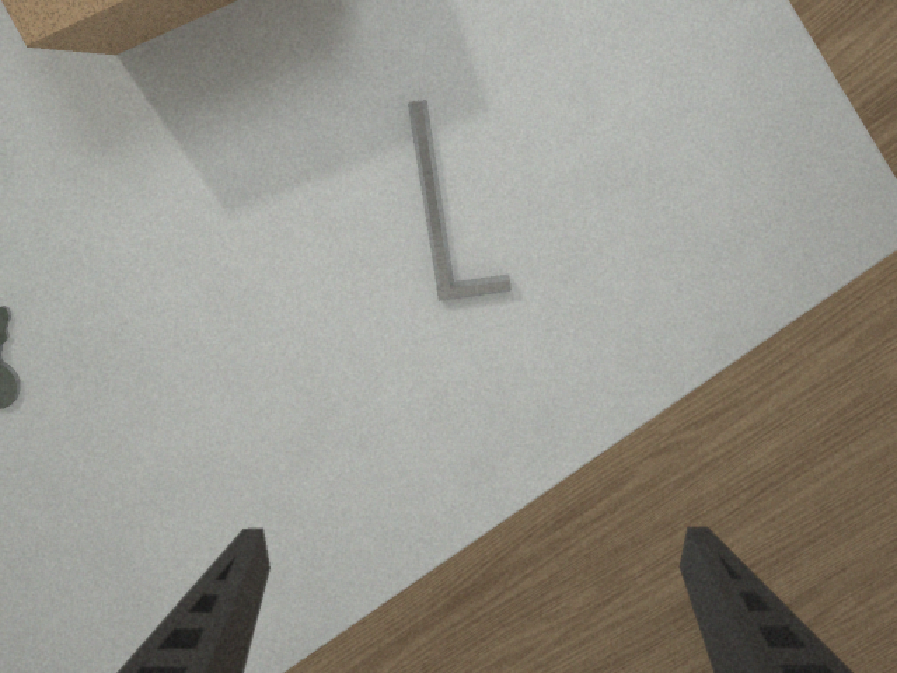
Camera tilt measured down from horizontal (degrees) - 70°
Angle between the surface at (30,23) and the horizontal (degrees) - 0°
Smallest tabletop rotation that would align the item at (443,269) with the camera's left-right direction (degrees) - 82°
